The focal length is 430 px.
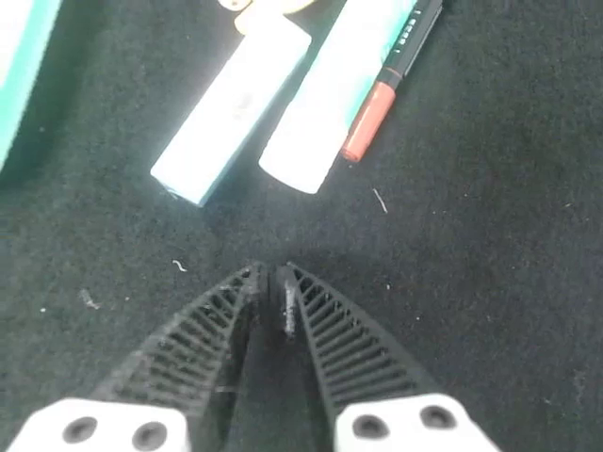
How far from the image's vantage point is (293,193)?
0.470ft

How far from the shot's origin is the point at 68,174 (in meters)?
0.132

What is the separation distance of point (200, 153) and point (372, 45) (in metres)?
0.064

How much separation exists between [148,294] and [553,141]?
0.507 feet

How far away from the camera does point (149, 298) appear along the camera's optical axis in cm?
13.4

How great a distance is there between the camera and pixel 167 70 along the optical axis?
0.454 feet

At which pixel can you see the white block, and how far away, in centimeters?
(231, 108), 12.5 centimeters

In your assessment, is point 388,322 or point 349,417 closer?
point 349,417

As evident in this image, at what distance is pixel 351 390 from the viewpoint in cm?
8.6

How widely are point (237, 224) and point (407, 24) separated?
8.8 cm

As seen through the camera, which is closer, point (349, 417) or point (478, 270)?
point (349, 417)

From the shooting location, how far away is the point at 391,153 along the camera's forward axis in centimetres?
15.0

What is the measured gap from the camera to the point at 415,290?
14.9cm

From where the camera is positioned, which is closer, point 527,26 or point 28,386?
point 28,386

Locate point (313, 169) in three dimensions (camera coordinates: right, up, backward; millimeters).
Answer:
(5, 16, -129)

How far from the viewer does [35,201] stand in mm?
130

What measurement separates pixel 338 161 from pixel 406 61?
0.133 ft

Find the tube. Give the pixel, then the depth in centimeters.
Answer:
(326, 93), 13.1 centimeters

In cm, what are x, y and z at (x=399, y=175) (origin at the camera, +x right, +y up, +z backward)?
(3.6, 1.6, -15.0)
